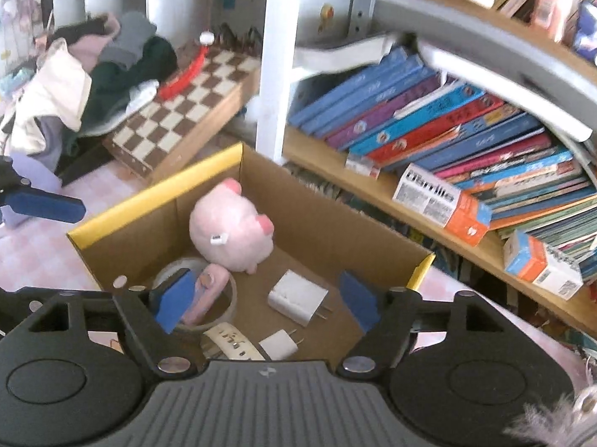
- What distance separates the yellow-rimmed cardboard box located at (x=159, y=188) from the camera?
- about 28.6 cm
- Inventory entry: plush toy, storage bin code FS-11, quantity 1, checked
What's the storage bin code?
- FS-11
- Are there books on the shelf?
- Yes, a row of books is standing on the wooden shelf.
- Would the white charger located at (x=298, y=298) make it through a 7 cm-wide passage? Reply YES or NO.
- YES
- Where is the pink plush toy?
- It is inside the cardboard box with the yellow rim.
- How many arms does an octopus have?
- Eight arms
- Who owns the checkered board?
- The photo can't tell me who owns the checkered board.
